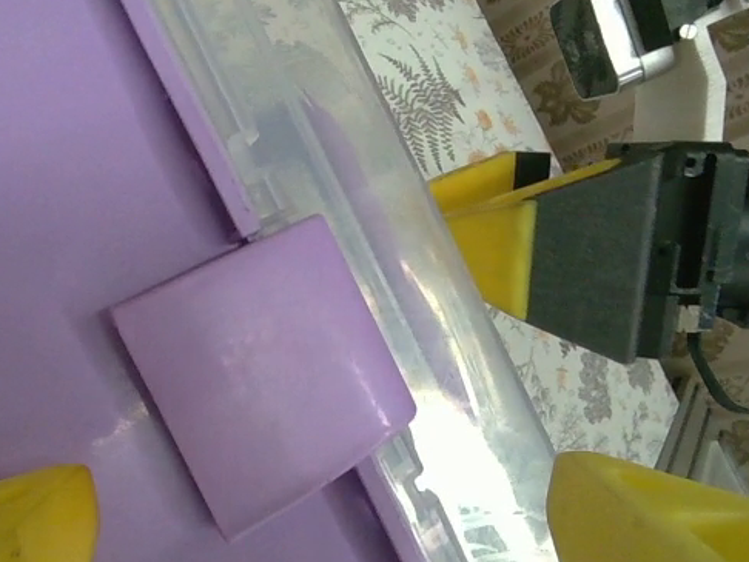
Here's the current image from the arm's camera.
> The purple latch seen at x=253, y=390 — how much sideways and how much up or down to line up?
Left by 12 millimetres, up by 9 millimetres
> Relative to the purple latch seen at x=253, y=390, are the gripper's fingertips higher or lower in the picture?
Lower
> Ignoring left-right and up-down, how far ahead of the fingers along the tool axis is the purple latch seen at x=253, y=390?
13 millimetres
